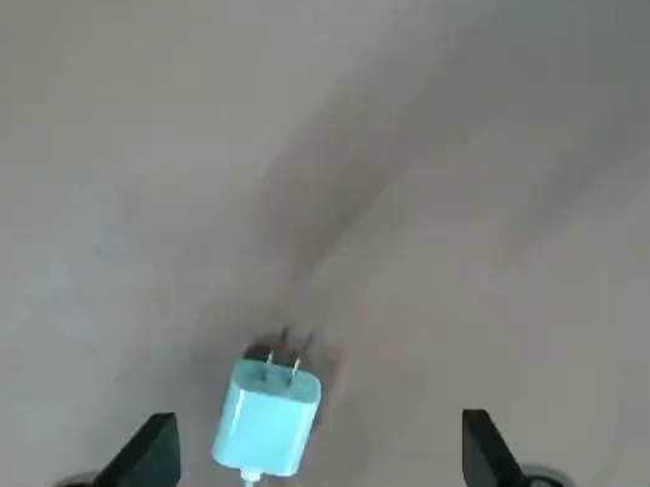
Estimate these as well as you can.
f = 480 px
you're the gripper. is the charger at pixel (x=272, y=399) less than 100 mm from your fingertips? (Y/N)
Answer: Y
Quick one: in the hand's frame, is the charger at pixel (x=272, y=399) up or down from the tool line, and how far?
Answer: 22 mm down
